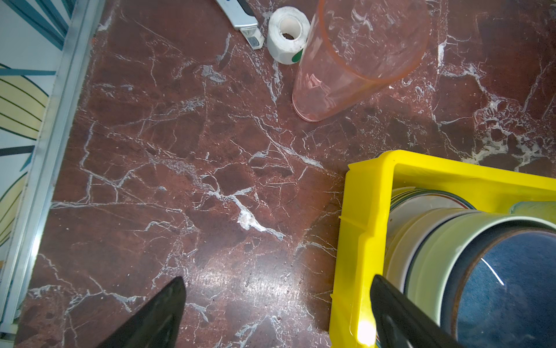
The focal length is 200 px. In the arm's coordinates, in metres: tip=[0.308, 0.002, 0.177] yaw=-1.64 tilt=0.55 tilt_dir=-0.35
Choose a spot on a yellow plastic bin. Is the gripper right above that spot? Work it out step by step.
Yellow plastic bin: at (360, 225)
Going straight down, the gripper lands at: (254, 222)
Error right in the image ≈ 0.108 m
Error up in the image ≈ 0.005 m
Image right, in the arm's axes = (cos(yaw), sin(yaw)) = (cos(-1.64), sin(-1.64)) = (-0.069, -0.998)
Image up, in the arm's axes = (-sin(yaw), cos(yaw)) = (0.998, -0.069)
Move = error right · image right + error up · image up = 0.108 · (-0.069, -0.998) + 0.005 · (0.998, -0.069) = (-0.002, -0.108) m
Target = tip + move = (0.308, 0.002) + (-0.002, -0.108) = (0.306, -0.106) m
Distance to move = √((-0.002)² + (-0.108)²) = 0.108 m
Lined up (within 0.02 m)? 0.108 ≥ 0.02, so no
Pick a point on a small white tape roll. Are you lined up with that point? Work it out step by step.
Small white tape roll: at (287, 35)
Going straight down, the gripper lands at: (254, 222)
Error right in the image ≈ 0.040 m
Error up in the image ≈ 0.227 m
Image right, in the arm's axes = (cos(yaw), sin(yaw)) = (cos(-1.64), sin(-1.64)) = (-0.069, -0.998)
Image up, in the arm's axes = (-sin(yaw), cos(yaw)) = (0.998, -0.069)
Move = error right · image right + error up · image up = 0.040 · (-0.069, -0.998) + 0.227 · (0.998, -0.069) = (0.224, -0.056) m
Target = tip + move = (0.308, 0.002) + (0.224, -0.056) = (0.532, -0.054) m
Distance to move = √(0.224² + (-0.056)²) = 0.231 m
Lined up (within 0.02 m)? 0.231 ≥ 0.02, so no
